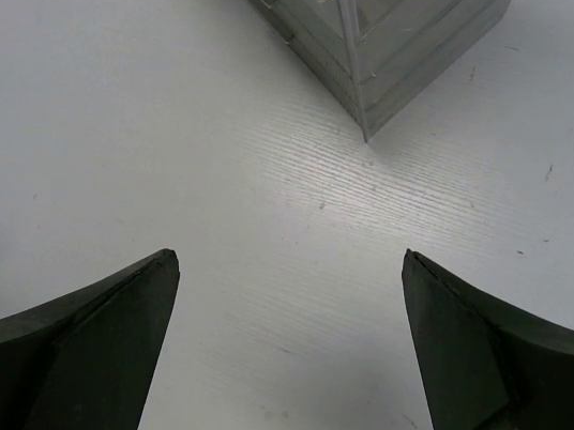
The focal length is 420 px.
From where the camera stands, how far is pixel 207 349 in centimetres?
37.8

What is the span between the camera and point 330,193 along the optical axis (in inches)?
14.45

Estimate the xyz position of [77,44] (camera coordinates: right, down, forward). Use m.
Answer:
(-0.221, -0.181, 0.450)

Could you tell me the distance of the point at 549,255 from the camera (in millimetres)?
319

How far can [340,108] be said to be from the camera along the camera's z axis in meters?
0.374

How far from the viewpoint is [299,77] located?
1.267 ft

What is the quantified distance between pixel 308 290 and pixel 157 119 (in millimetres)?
222

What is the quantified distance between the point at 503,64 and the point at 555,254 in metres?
0.163

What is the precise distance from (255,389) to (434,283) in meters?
0.290

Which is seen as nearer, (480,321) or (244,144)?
(480,321)

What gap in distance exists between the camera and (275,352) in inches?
14.26

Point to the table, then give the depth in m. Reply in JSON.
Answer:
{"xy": [288, 257], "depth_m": 0.369}

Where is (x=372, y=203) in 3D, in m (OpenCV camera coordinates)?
(0.073, -0.010, 0.357)

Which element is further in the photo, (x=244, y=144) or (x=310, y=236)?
(x=244, y=144)

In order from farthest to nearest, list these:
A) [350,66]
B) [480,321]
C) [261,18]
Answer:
[261,18]
[350,66]
[480,321]

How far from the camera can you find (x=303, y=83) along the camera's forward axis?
1.261ft

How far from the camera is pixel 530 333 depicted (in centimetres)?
7.6

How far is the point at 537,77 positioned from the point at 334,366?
294 millimetres
